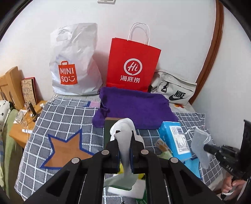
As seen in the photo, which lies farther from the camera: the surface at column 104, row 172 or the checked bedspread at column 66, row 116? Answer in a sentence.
In terms of distance to the camera, between the surface at column 104, row 172 and the checked bedspread at column 66, row 116 the larger belongs to the checked bedspread at column 66, row 116.
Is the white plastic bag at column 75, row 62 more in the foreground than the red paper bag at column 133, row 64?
yes
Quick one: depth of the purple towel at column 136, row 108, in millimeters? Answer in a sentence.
In this image, the depth of the purple towel at column 136, row 108 is roughly 441 mm.
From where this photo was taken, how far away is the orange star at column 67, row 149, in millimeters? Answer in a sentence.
Looking through the camera, the orange star at column 67, row 149 is about 240 mm away.
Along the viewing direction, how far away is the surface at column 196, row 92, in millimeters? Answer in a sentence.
From the viewpoint of this photo, the surface at column 196, row 92 is 658 mm away.
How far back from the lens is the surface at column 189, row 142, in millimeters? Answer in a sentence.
The surface at column 189, row 142 appears at a camera distance of 343 mm.
